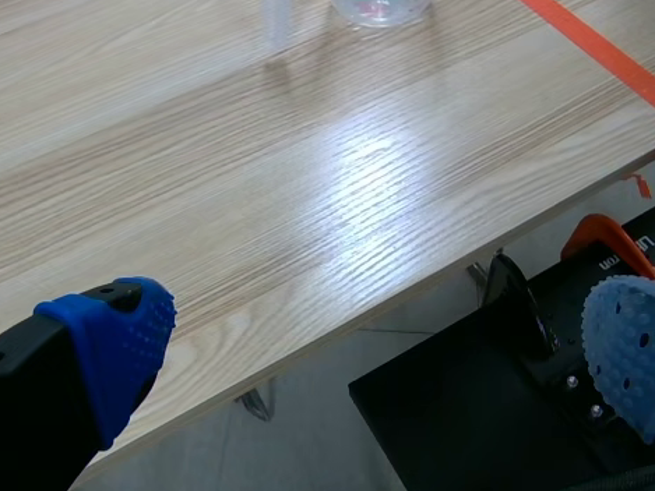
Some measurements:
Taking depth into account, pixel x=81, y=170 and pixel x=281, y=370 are 7.2 inches apart.
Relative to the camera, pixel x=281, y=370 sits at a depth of 10.9 inches.
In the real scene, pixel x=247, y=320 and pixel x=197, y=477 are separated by 30.7 inches, point to point.
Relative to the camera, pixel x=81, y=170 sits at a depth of 13.6 inches.
